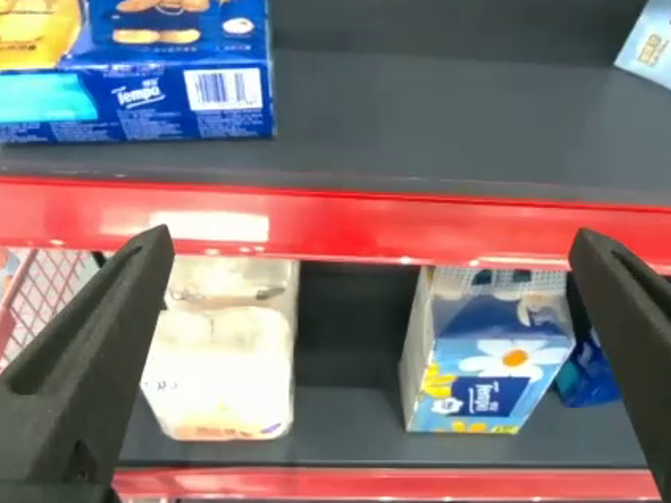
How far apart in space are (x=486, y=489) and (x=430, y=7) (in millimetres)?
513

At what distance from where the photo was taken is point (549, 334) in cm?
48.2

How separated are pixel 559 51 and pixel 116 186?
32.9cm

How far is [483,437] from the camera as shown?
61.3 cm

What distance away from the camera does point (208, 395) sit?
1.702ft

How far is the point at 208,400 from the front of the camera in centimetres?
52.6

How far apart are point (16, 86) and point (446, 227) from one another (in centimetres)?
23.1

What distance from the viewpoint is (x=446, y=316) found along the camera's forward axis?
19.13 inches

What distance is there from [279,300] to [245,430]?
150mm

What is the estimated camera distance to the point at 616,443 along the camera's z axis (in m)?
0.618

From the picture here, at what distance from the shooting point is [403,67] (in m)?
0.365

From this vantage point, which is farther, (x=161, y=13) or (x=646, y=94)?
(x=646, y=94)

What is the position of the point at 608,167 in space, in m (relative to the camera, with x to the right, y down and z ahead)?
(0.157, -0.048, 0.301)

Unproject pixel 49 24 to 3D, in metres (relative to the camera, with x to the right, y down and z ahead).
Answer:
(-0.153, -0.121, 0.278)

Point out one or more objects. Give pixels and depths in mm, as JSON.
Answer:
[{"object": "white bag", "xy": [221, 357], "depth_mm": 503}, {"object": "blue-white tissue box", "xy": [490, 357], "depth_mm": 494}]

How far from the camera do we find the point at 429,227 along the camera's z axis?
280 mm

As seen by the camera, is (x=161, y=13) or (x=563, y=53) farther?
(x=563, y=53)

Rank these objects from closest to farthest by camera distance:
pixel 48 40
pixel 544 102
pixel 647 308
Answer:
1. pixel 647 308
2. pixel 48 40
3. pixel 544 102
